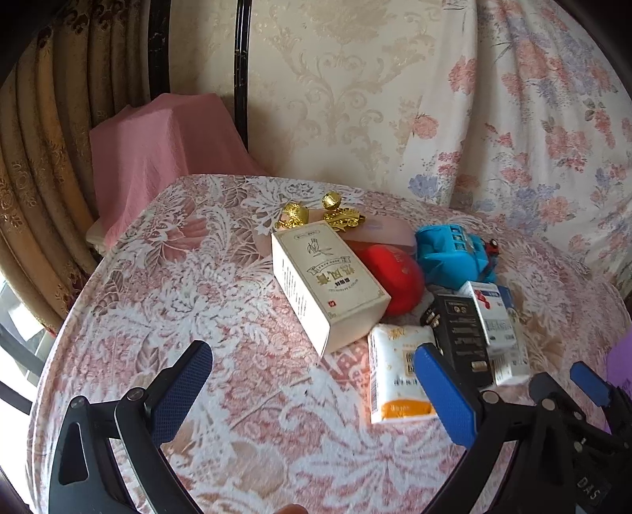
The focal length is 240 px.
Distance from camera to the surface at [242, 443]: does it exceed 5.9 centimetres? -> Yes
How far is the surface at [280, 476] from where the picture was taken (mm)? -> Maybe 121 millimetres.
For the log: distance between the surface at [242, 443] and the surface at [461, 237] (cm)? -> Just about 27.1 centimetres.
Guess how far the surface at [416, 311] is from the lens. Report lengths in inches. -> Roughly 8.6 inches from the viewpoint.
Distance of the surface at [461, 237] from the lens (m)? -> I'd say 0.219 metres.
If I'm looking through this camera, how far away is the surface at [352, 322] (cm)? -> I'd say 15.9 centimetres.
